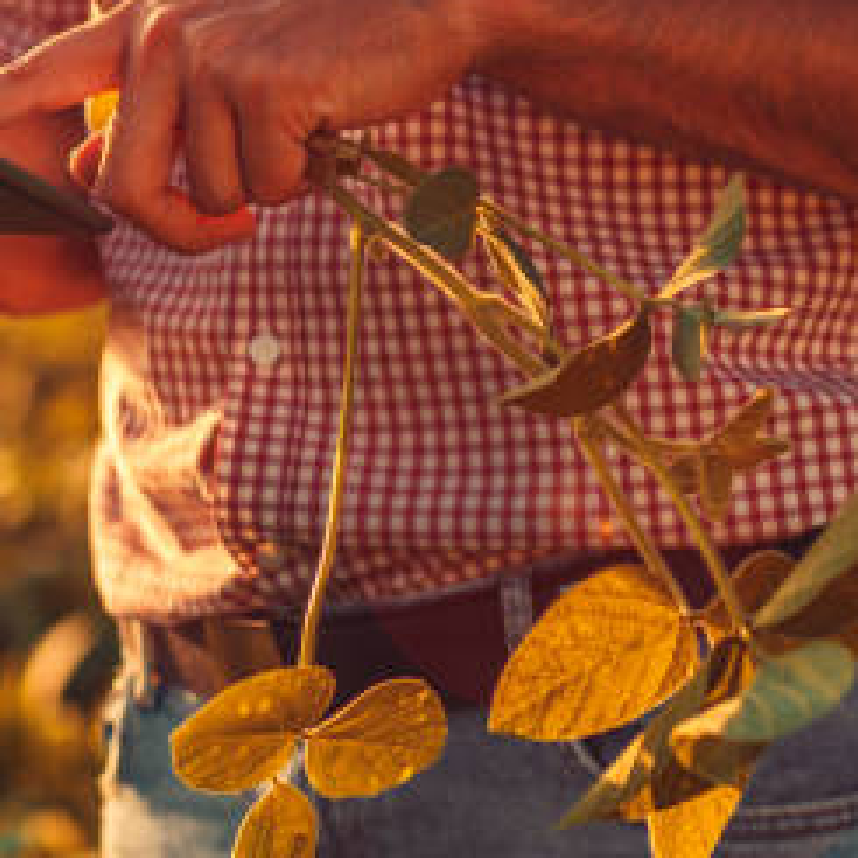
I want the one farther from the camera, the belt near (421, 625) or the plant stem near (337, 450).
the belt
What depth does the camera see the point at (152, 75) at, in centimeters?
110.9 centimeters
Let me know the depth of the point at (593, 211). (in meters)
1.312 meters
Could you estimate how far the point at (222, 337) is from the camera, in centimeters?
138.6 centimeters
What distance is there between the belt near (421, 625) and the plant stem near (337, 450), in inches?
10.1 inches
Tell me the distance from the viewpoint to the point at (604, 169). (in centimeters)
131.1 centimeters
